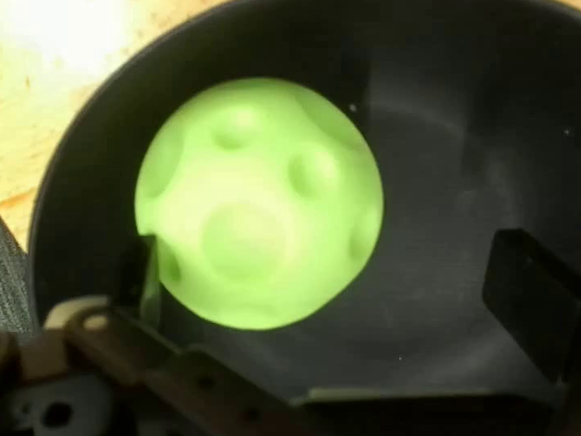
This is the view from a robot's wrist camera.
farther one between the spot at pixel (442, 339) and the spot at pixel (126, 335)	spot at pixel (442, 339)
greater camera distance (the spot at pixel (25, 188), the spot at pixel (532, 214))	spot at pixel (25, 188)
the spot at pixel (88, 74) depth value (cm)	18.8
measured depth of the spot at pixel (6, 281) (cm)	133.8
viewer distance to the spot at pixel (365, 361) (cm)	21.2
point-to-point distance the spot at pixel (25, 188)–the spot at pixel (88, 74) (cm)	5.2
